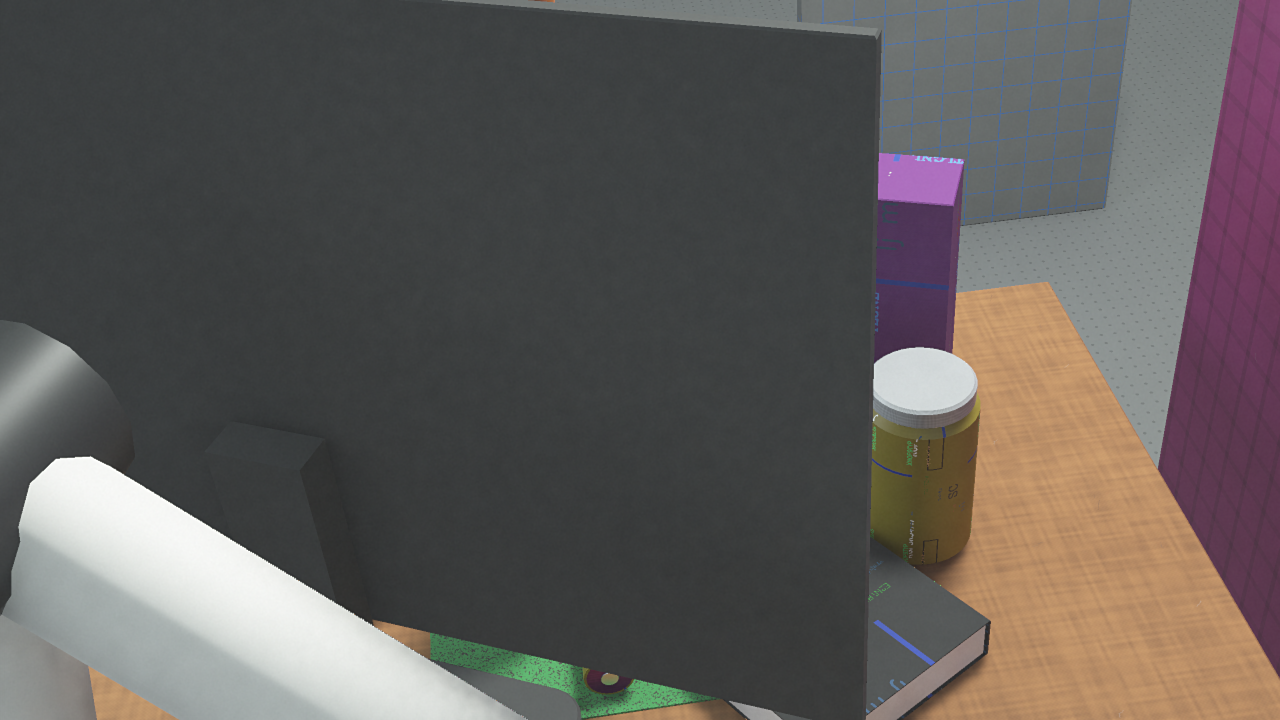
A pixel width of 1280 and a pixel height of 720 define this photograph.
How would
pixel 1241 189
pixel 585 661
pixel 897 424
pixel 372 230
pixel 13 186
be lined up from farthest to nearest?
1. pixel 1241 189
2. pixel 897 424
3. pixel 585 661
4. pixel 13 186
5. pixel 372 230

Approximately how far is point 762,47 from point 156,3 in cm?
26.2

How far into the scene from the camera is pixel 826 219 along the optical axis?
22.85 inches

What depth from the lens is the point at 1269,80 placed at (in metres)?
1.144

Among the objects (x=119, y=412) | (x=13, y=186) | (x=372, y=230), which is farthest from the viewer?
(x=13, y=186)

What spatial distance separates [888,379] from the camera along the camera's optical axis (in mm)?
992

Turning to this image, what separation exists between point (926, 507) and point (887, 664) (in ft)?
0.397

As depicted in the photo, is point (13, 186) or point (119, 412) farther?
point (13, 186)

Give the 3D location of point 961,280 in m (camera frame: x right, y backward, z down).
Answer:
(0.517, -2.433, -0.128)

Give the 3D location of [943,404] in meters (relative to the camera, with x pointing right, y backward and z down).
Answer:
(0.194, -0.967, 0.028)

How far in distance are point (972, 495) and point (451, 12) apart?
584 mm

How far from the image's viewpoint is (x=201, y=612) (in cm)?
53.5

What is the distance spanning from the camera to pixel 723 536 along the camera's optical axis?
704mm

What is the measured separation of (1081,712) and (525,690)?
348 mm

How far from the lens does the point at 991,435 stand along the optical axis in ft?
3.772

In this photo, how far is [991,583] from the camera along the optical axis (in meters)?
1.028

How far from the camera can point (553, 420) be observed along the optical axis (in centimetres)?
69.7

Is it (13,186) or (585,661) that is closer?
(13,186)

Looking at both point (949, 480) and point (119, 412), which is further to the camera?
point (949, 480)

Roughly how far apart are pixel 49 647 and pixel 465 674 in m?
0.417

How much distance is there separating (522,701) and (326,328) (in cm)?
34.9

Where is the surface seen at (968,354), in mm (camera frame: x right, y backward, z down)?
(267, -1231, -4)

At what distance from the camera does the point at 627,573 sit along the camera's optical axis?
0.743 meters
